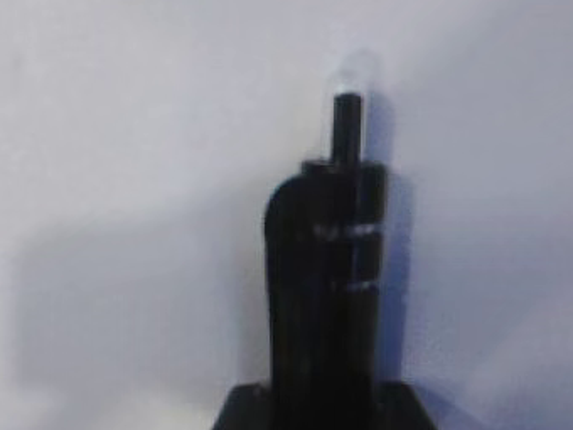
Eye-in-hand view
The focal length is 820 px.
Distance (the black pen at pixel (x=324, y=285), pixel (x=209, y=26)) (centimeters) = 3.8
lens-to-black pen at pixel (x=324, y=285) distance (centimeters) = 10.5
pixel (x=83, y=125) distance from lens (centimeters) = 11.7
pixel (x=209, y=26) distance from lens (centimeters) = 11.3
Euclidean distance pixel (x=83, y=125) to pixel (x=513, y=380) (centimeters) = 7.0
